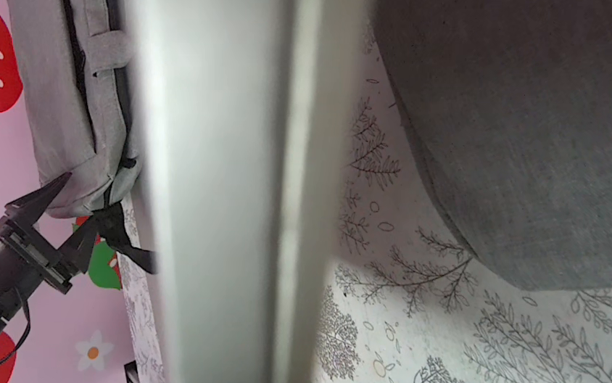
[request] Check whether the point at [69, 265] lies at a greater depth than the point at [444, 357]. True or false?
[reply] True
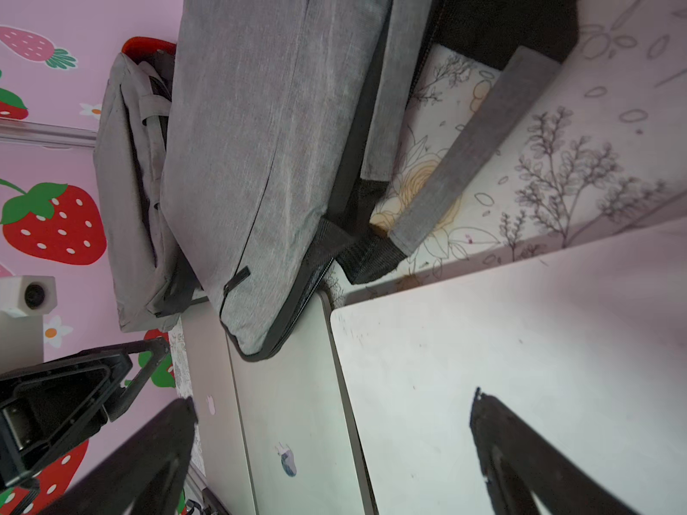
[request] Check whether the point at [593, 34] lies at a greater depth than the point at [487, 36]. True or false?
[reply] False
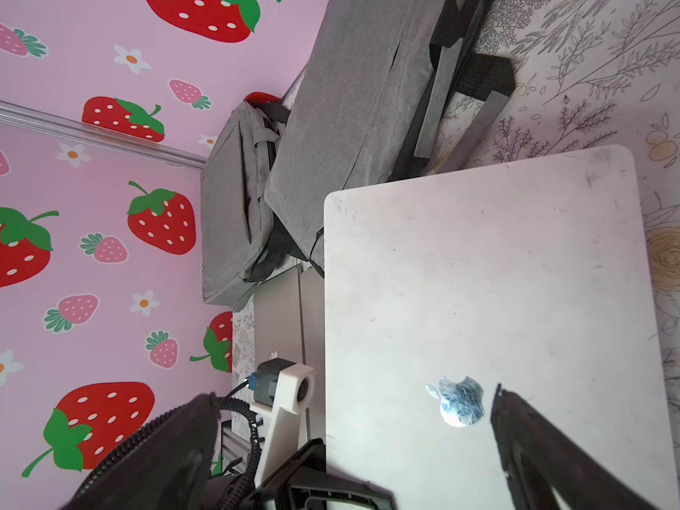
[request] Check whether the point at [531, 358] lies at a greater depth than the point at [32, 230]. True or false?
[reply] False
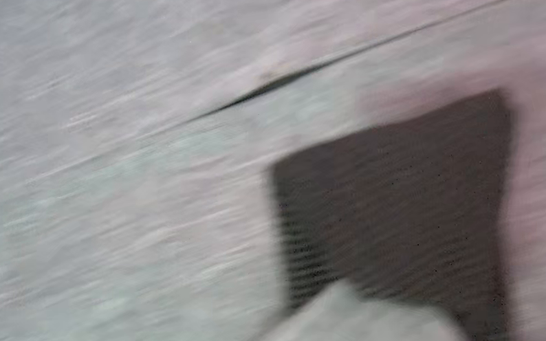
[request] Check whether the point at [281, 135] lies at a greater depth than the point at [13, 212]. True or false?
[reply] False
